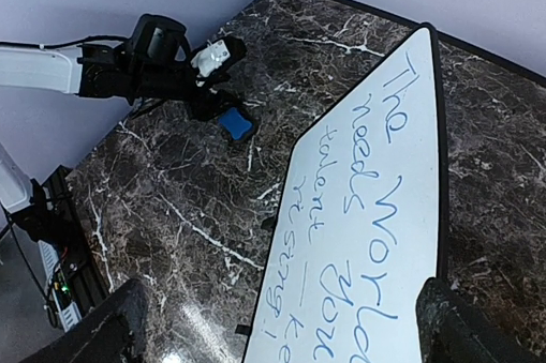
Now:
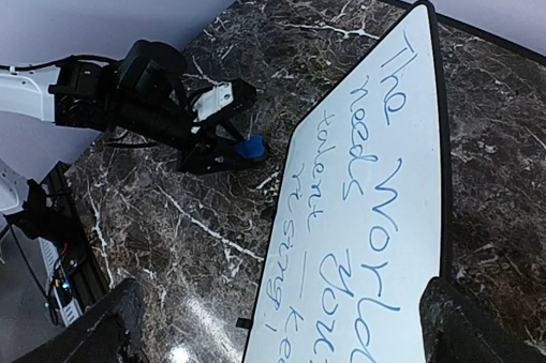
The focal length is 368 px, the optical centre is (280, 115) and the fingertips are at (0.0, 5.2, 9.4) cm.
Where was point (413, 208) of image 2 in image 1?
[412, 224]
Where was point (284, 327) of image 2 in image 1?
[284, 333]
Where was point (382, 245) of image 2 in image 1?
[381, 257]
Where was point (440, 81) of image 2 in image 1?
[440, 101]
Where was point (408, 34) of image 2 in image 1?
[410, 56]
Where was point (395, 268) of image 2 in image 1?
[393, 279]
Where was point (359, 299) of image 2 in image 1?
[359, 307]
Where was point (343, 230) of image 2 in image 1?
[344, 242]
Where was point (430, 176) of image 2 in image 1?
[429, 193]
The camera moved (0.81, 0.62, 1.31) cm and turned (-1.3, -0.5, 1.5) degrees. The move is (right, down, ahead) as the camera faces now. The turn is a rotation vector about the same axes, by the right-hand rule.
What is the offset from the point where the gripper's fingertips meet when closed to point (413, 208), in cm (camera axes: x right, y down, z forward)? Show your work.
In image 1: (412, 224)
Lens distortion: too large to triangulate
Depth ~ 21.8 cm
Right of the camera ~ 8.4 cm
Down from the camera ~ 5.9 cm
Offset = (right, down, depth) - fingertips = (8.4, 5.9, 21.8) - (0.0, 5.2, 9.4) = (8.4, 0.7, 12.4) cm
Between the fingers? no
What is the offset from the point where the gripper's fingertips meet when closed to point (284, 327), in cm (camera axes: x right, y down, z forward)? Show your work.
In image 1: (284, 333)
Lens distortion: too large to triangulate
Depth ~ 30.9 cm
Right of the camera ~ 0.4 cm
Down from the camera ~ 20.0 cm
Offset = (right, down, depth) - fingertips = (0.4, 20.0, 30.9) - (0.0, 5.2, 9.4) = (0.4, 14.8, 21.5) cm
Between the fingers? no
